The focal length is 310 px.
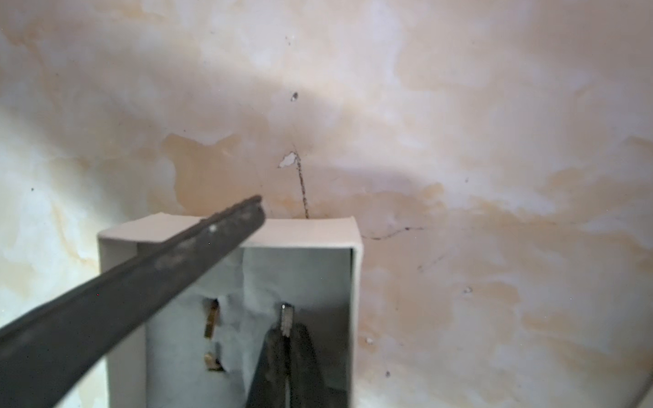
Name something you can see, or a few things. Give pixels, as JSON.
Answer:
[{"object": "open white box", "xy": [177, 396]}, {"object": "gold ring", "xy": [211, 318]}, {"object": "silver ring", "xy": [285, 314]}]

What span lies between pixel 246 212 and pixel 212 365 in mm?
79

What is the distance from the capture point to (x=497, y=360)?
11.5 cm

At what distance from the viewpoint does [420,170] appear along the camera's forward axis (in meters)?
0.108

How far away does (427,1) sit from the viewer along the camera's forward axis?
0.101 metres

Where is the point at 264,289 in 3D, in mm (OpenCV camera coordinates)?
(-23, 28, 111)

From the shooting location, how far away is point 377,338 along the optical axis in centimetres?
11.6

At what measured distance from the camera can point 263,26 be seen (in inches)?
4.07

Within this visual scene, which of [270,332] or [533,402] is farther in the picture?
[533,402]

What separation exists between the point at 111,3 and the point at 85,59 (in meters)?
0.023

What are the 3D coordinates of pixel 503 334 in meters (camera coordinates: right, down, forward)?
(0.057, 0.039, 0.114)

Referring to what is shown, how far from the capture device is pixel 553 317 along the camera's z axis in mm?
112

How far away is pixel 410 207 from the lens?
0.110 meters

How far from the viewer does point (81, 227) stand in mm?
117

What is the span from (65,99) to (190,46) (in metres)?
0.058

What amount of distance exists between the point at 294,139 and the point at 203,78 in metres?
0.041
